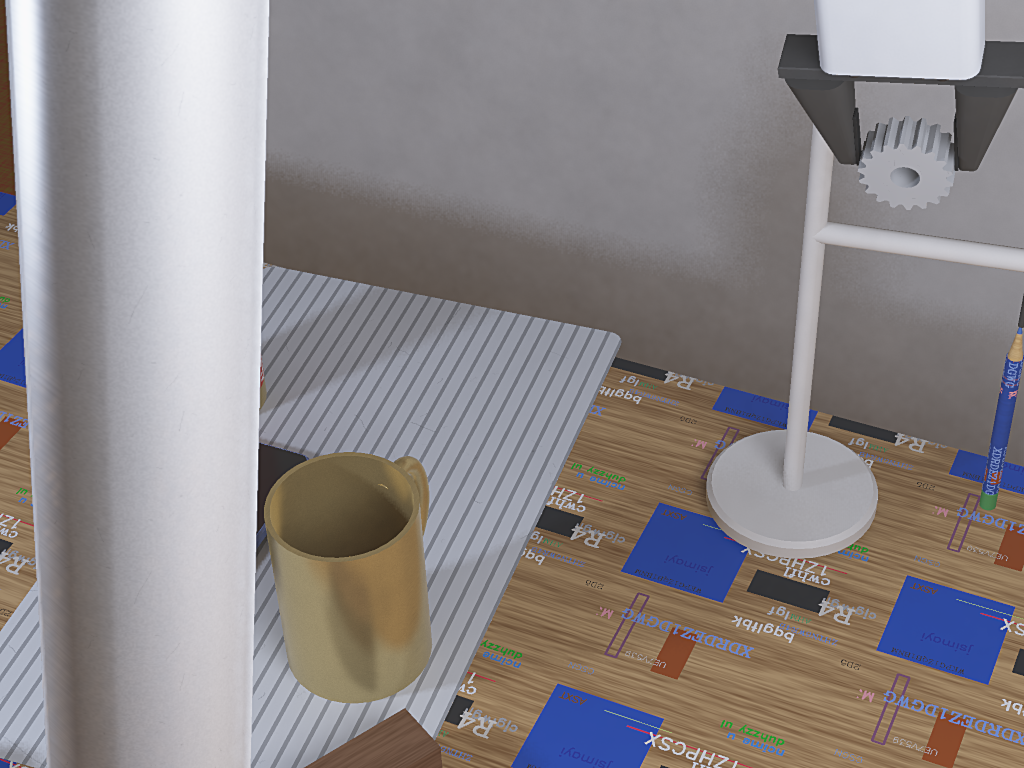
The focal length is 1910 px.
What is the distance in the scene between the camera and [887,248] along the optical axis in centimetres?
100.0

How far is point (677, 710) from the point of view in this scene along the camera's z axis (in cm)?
103.3

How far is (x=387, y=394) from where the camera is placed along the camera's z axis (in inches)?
48.62

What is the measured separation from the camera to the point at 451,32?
1.554 meters

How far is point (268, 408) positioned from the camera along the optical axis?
1228 mm

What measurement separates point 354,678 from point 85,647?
550mm

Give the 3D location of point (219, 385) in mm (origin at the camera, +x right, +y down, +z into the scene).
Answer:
(-69, 0, 453)

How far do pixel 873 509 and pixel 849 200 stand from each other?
0.425 meters

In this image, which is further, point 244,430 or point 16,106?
point 244,430

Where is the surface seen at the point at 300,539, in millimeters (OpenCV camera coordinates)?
(-116, 86, 1052)

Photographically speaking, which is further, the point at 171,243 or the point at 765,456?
the point at 765,456

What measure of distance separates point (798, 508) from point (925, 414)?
49.9cm

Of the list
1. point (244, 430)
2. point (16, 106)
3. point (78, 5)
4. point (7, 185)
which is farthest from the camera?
point (7, 185)

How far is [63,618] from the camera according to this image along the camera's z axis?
19.20 inches

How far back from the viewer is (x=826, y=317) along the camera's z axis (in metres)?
1.571

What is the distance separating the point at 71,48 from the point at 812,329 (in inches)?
27.84

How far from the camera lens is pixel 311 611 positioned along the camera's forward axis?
1.000 metres

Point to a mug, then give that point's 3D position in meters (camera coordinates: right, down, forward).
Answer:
(357, 600), at (-0.080, 0.112, 0.990)
